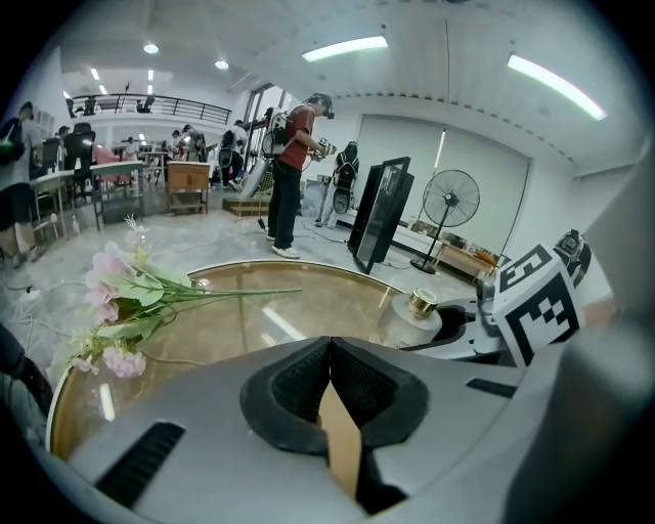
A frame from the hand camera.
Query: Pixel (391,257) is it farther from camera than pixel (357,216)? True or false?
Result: True.
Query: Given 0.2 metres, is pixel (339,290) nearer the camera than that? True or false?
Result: False.
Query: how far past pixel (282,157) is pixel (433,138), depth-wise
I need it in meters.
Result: Approx. 1.02 metres.
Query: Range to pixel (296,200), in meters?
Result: Approx. 1.28 metres.
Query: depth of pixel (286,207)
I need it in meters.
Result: Approx. 1.26 metres.
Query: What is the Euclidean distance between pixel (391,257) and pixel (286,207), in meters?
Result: Approx. 1.60 metres.
